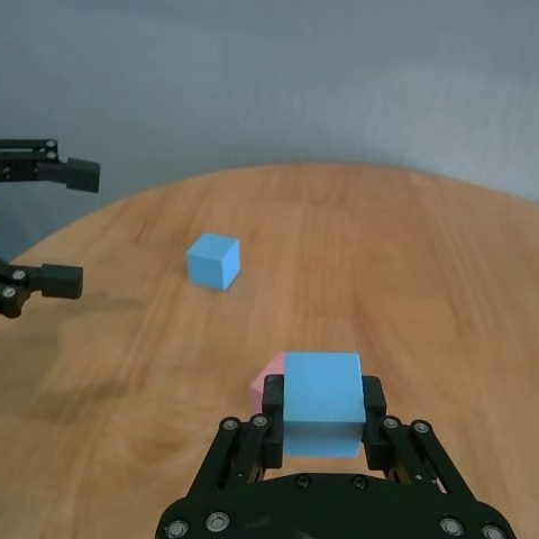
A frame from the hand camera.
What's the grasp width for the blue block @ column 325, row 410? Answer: The true width of the blue block @ column 325, row 410 is 27 millimeters.
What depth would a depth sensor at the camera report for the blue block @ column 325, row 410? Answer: Along the camera's viewing axis, the blue block @ column 325, row 410 is 152 millimeters out.
